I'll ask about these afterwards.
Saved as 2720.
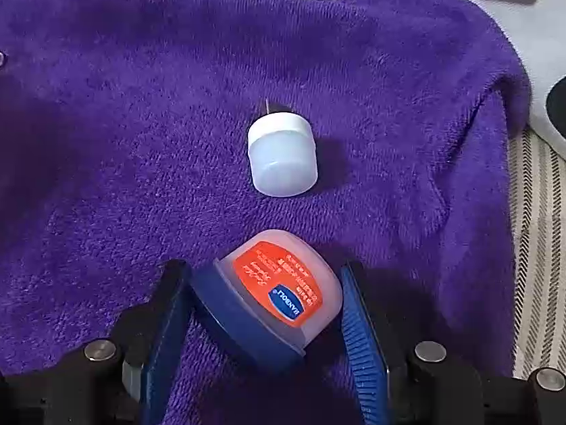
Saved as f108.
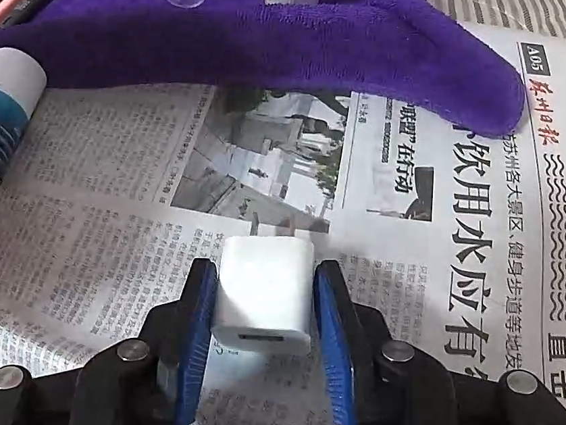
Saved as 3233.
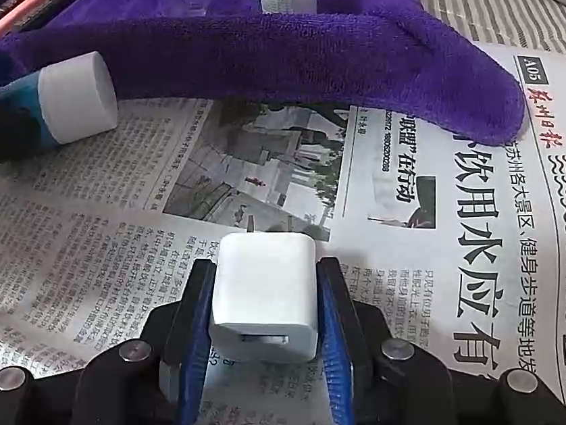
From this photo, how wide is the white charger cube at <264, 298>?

26 mm

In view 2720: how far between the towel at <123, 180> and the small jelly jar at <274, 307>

84 mm

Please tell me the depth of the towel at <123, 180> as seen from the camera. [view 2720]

155 mm

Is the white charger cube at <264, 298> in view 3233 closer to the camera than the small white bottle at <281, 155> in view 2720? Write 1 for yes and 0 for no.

1

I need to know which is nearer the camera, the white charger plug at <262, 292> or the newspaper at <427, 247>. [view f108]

the white charger plug

